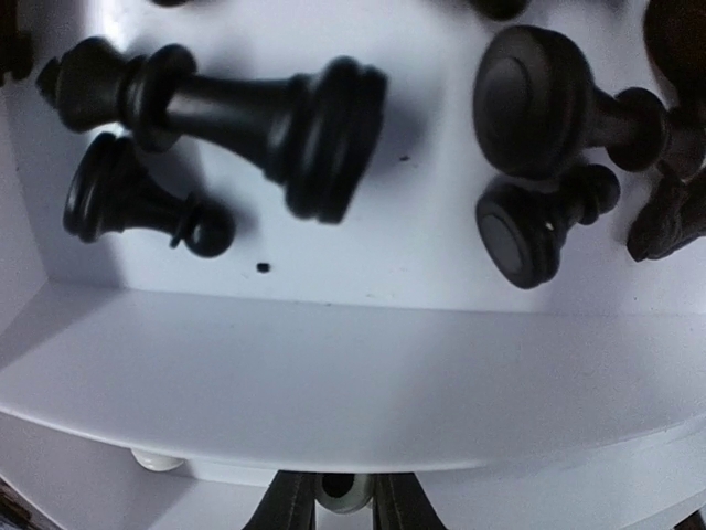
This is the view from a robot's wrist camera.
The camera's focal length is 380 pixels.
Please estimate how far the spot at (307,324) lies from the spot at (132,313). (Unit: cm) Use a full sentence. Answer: The spot at (307,324) and the spot at (132,313) are 3.1 centimetres apart.
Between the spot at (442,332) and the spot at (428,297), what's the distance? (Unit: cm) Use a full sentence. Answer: The distance from the spot at (442,332) to the spot at (428,297) is 0.7 centimetres.
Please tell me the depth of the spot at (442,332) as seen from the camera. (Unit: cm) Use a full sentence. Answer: Looking through the camera, the spot at (442,332) is about 6.2 centimetres away.
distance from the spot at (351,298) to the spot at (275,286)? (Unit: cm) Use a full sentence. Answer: The distance separating the spot at (351,298) and the spot at (275,286) is roughly 1.3 centimetres.
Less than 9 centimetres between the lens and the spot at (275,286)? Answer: Yes.
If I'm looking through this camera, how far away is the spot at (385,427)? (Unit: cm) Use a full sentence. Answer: The spot at (385,427) has a depth from the camera of 4.6 centimetres.
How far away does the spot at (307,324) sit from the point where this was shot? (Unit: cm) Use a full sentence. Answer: From the lens, the spot at (307,324) is about 6.1 centimetres away.
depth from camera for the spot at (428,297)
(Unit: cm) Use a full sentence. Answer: Seen from the camera, the spot at (428,297) lies at a depth of 6.5 centimetres.
